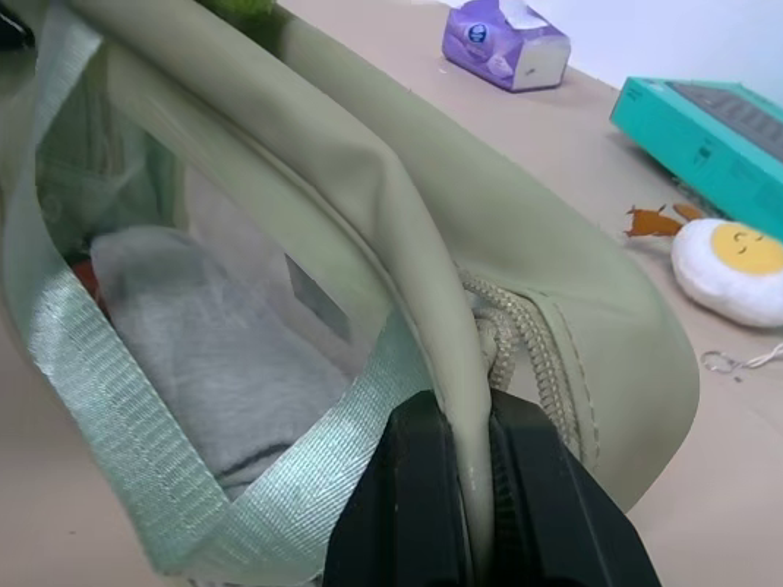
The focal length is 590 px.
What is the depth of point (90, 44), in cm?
13.1
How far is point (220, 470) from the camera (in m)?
0.15
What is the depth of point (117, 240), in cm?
18.9
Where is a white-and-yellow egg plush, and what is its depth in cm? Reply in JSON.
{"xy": [733, 268], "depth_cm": 35.5}
